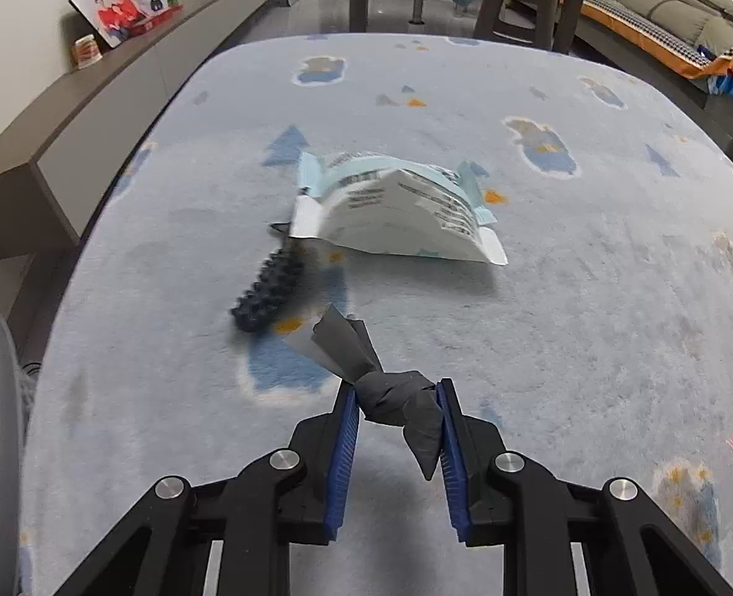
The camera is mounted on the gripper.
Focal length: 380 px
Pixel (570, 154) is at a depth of 0.266 metres.
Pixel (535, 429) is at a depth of 0.145 metres.
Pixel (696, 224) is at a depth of 0.225 metres.
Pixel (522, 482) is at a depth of 0.066 metres.
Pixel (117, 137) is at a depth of 0.646 metres.
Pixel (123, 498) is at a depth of 0.123 metres.
